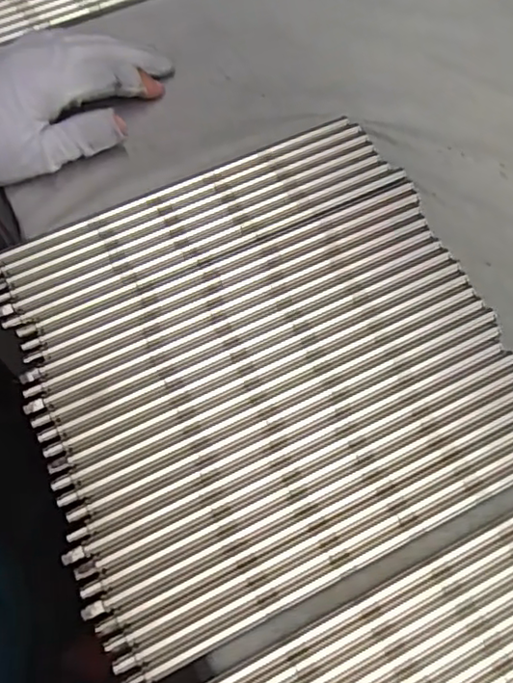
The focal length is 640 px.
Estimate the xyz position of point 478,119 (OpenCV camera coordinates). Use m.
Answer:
(0.134, -0.135, 0.386)

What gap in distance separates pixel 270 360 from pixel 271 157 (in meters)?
0.126

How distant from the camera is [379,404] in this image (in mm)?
309

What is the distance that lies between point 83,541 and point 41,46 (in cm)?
26.6

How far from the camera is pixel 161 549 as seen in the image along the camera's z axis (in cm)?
28.0

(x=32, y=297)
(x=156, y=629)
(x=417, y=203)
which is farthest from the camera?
(x=417, y=203)

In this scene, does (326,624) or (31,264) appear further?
(31,264)

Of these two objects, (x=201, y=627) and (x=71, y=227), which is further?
(x=71, y=227)

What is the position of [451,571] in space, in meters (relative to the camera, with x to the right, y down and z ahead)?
(0.082, 0.097, 0.280)

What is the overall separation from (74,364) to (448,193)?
22.6cm

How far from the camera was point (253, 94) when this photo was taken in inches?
15.48

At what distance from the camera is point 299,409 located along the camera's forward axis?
30.6cm

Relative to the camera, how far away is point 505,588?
0.913ft

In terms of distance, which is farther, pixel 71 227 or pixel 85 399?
pixel 71 227

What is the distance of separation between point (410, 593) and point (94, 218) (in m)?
0.241

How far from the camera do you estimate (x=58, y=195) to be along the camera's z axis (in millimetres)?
359

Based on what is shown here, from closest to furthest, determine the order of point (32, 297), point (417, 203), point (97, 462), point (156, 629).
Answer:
point (156, 629) < point (97, 462) < point (32, 297) < point (417, 203)

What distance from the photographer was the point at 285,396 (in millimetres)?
309

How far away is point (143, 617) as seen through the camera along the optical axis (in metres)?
0.269

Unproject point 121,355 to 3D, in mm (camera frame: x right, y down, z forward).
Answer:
(-67, 7, 315)

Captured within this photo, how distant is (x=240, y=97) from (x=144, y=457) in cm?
23.0

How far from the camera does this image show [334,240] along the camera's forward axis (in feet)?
1.139

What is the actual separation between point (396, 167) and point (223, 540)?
226 millimetres
